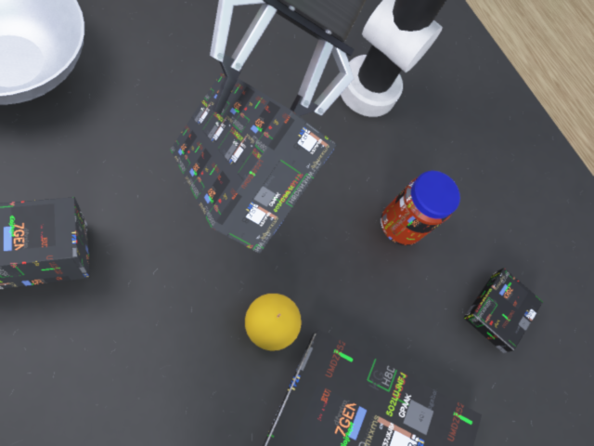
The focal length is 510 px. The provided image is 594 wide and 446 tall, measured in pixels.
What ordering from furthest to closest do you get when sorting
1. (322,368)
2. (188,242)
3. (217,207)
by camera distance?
1. (188,242)
2. (322,368)
3. (217,207)

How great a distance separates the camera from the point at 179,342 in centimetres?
56.1

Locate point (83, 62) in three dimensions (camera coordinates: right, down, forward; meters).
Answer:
(-0.280, -0.210, 0.662)

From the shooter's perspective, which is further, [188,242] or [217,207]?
[188,242]

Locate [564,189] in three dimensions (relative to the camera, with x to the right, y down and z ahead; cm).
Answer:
(40.4, -5.1, 76.3)

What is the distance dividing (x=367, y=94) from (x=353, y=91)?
20mm

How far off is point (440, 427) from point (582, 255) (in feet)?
1.14

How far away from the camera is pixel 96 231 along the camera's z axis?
585mm

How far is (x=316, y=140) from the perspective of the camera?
33.2 cm

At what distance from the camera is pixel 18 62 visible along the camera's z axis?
63.7 cm

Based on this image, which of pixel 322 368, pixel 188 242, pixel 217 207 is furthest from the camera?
pixel 188 242

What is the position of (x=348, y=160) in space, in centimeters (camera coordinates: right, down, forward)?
(7.1, -8.6, 69.7)

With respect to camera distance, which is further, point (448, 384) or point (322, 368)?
point (448, 384)

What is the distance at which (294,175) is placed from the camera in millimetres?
337

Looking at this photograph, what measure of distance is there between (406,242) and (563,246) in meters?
0.25

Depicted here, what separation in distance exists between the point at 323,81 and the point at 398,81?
0.354ft

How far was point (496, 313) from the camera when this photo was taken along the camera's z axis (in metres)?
0.63

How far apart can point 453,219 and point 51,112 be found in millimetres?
542

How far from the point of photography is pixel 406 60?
61.3cm

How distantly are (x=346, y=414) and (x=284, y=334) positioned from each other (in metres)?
0.11

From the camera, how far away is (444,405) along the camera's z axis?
57.6cm

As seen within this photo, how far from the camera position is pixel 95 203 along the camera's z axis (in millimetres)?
597
